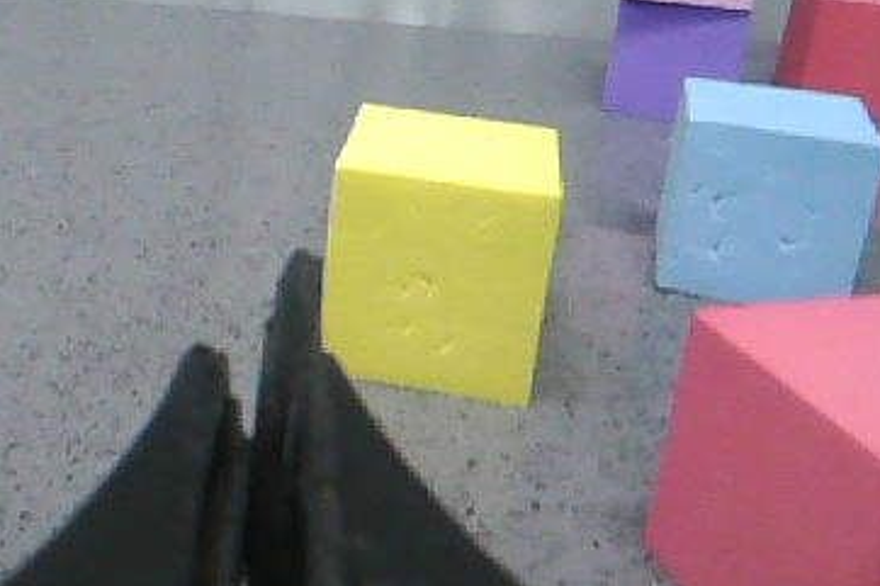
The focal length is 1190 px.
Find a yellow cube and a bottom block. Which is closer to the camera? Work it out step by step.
Yellow cube: at (446, 207), depth ~ 31.5 cm
Bottom block: at (667, 42), depth ~ 58.5 cm
Depths: 31.5 < 58.5
Answer: yellow cube
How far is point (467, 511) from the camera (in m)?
0.281
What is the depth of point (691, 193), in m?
0.397
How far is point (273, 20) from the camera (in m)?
0.747
